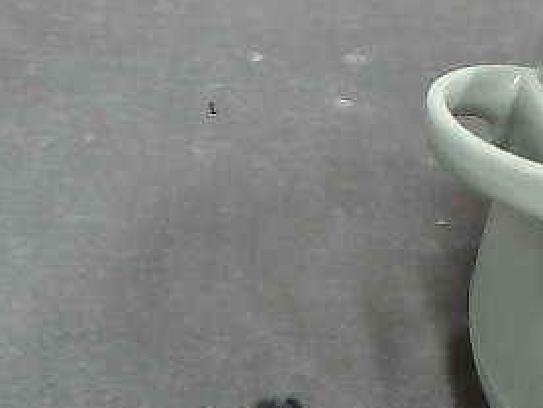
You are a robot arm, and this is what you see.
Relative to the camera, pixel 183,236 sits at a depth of 39.7 cm.
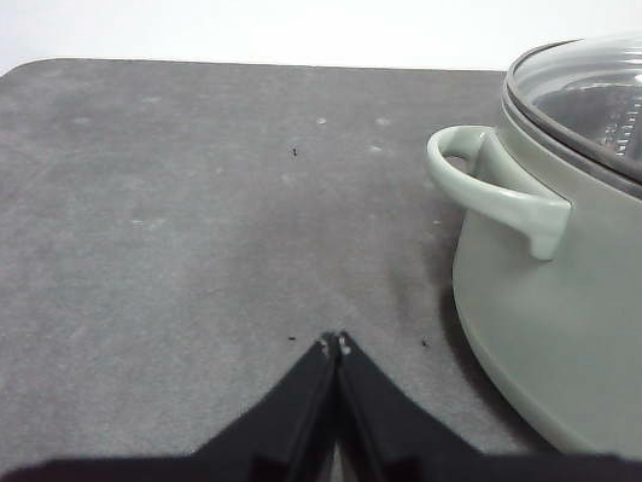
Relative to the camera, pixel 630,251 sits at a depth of 17.7 cm.
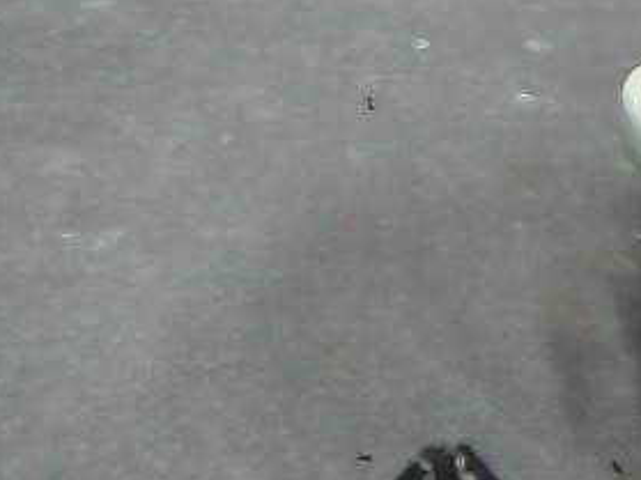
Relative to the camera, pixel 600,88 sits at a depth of 52.8 cm.
